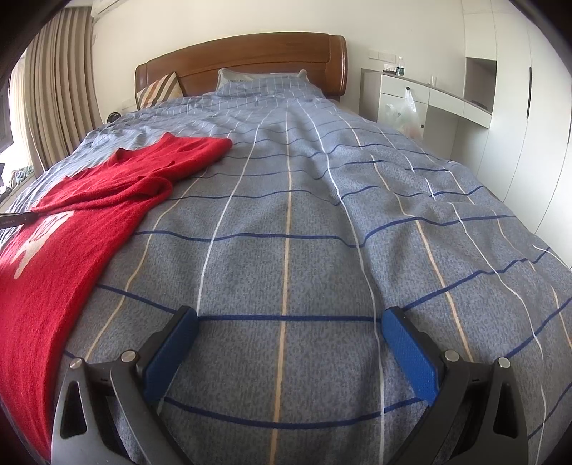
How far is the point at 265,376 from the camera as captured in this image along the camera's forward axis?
7.5 centimetres

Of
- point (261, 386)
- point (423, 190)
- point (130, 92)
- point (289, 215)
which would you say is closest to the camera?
point (261, 386)

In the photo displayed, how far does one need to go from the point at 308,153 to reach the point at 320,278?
19.1 cm

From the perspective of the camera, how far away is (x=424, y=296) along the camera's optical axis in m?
0.093

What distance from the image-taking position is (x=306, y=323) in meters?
0.092

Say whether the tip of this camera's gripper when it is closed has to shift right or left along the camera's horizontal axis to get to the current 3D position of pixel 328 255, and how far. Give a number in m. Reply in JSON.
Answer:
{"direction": "right", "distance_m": 0.021}

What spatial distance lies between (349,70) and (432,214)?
194.8cm

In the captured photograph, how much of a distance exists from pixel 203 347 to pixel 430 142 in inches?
93.95

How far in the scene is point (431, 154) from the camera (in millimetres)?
241

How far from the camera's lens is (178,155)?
242 millimetres

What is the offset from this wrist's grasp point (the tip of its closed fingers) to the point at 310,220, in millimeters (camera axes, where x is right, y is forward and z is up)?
(13, 16, 53)

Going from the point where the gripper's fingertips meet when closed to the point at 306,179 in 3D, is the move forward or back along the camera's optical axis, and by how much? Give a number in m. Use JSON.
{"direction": "forward", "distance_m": 0.066}

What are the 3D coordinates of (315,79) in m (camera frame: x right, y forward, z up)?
(0.205, 1.327, 1.266)

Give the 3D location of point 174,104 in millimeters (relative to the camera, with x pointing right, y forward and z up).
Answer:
(-714, 1030, 877)

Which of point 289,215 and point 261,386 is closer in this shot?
point 261,386

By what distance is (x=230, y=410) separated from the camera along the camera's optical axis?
0.208 feet

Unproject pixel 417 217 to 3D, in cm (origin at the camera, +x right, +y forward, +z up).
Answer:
(8.6, 12.9, 1.9)

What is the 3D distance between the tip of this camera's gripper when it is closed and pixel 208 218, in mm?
81

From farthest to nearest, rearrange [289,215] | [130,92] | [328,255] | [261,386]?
[130,92], [289,215], [328,255], [261,386]

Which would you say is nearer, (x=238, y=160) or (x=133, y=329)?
(x=133, y=329)

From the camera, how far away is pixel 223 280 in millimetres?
107

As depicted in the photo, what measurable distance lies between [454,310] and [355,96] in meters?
2.018

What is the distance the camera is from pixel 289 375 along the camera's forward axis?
0.075 metres

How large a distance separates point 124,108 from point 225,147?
7.565 feet

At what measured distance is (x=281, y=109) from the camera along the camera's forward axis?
581 millimetres

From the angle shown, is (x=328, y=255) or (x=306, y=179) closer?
(x=328, y=255)

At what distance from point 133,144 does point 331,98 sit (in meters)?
1.552
